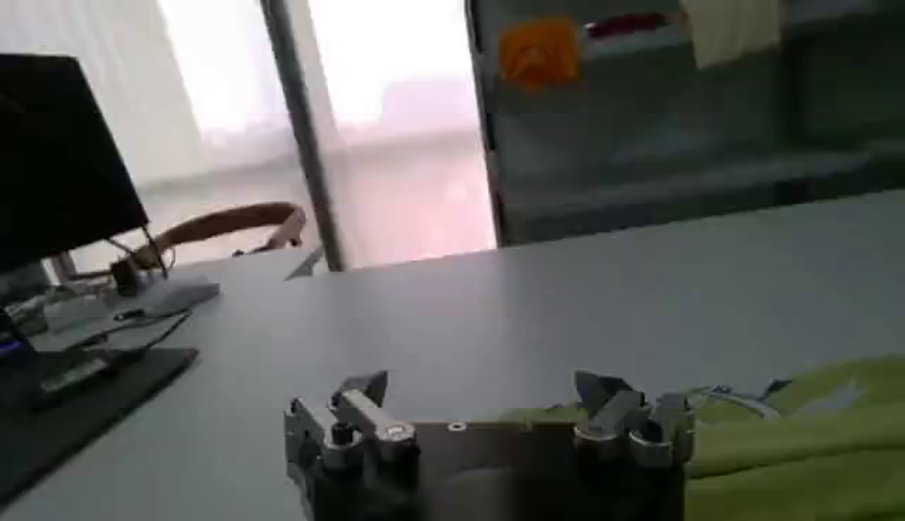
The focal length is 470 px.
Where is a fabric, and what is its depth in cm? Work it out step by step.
Position in the image: (733, 26)
Opposite edges: (692, 33), (779, 33)
Span in pixels = 779 − 692 = 87 px
Physical span ≈ 19.9 cm
Distance = focal length × physical span / span in pixels = 470 × 19.9 / 87 = 107.5 cm
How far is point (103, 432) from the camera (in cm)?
40.0
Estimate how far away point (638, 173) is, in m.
1.315
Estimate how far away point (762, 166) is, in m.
1.167
